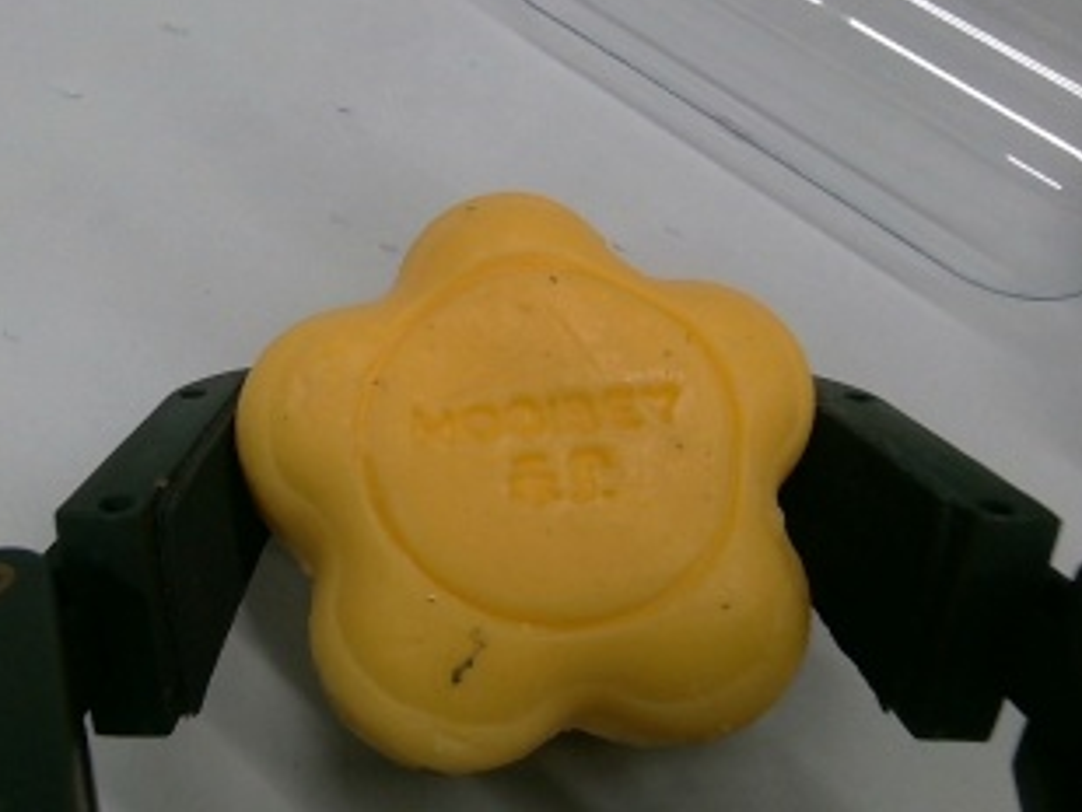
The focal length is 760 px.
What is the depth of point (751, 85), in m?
0.140
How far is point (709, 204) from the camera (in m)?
0.129
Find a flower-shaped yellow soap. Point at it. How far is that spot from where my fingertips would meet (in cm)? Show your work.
Where the fingertips would meet: at (507, 435), depth ≈ 11.2 cm
Flower-shaped yellow soap: at (523, 432), depth ≈ 7.5 cm
Ahead = object depth - fingertip depth = 7.5 - 11.2 = -3.7 cm
Right of the fingertips ≈ -0.1 cm
Down from the fingertips ≈ -0.3 cm
Total distance = √(ahead² + right² + down²) = √((-3.7)² + (-0.1)² + (-0.3)²) = 3.7 cm
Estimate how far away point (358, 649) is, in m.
0.071
